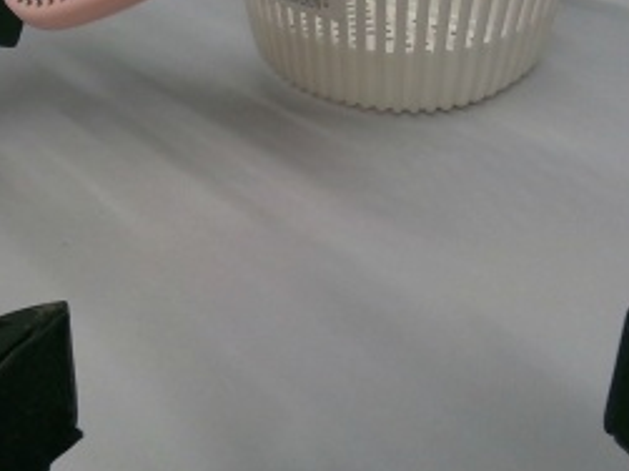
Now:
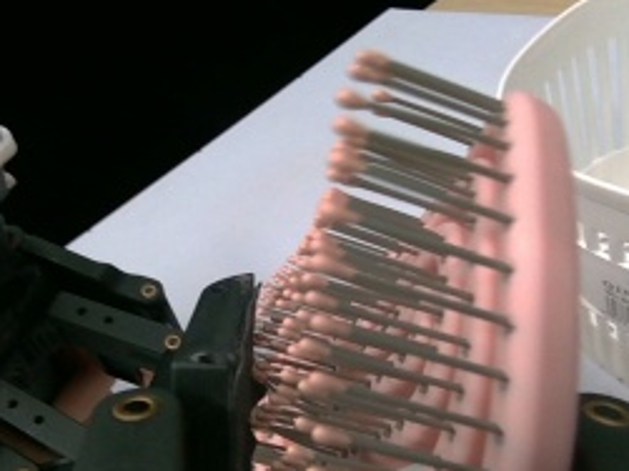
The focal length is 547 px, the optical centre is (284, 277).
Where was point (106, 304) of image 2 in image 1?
out of view
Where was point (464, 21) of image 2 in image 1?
out of view
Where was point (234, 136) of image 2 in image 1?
out of view
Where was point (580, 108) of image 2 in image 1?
out of view
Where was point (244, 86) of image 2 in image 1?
out of view
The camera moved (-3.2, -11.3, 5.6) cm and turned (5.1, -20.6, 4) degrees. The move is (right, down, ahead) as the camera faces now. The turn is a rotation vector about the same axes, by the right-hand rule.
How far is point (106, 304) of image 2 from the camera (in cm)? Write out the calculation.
Same point in image 1: out of view, so can't triangulate
Depth by eye ≈ 18.9 cm
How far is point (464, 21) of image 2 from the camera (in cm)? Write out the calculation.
Same point in image 1: out of view, so can't triangulate
Depth by eye ≈ 45.3 cm
